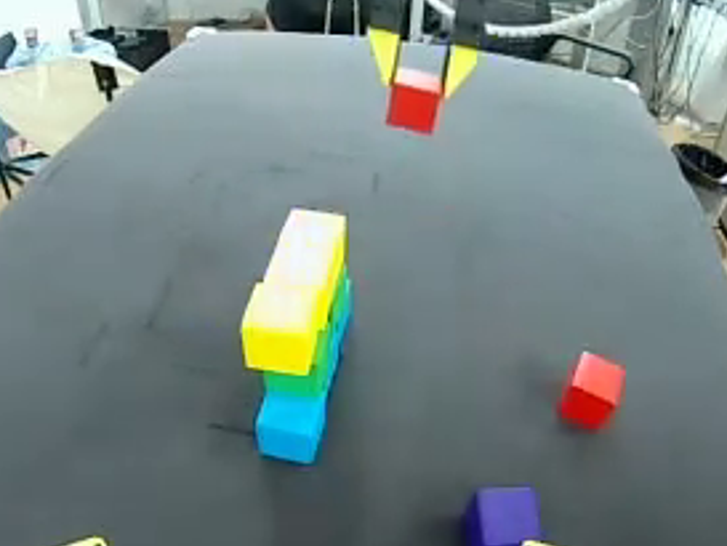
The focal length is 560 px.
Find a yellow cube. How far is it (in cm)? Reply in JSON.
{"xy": [280, 326], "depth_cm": 24.9}
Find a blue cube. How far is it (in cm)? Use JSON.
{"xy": [294, 419], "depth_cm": 28.6}
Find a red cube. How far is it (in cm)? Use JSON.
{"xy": [589, 400], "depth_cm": 29.8}
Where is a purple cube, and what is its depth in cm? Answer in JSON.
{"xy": [501, 518], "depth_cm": 24.8}
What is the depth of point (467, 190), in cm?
47.7
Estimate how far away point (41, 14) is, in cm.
224.1
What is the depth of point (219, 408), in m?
0.33
